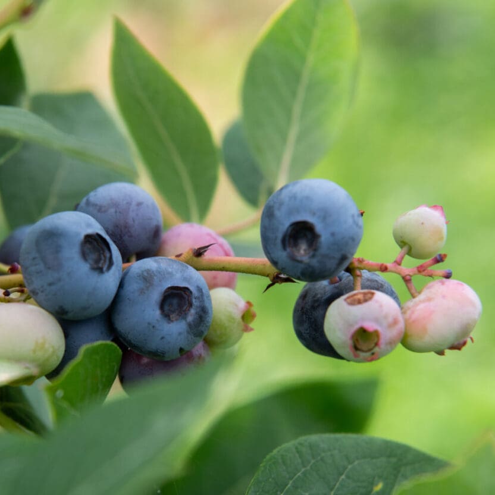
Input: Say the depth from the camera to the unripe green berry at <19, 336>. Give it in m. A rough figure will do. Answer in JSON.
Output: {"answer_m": 0.18}
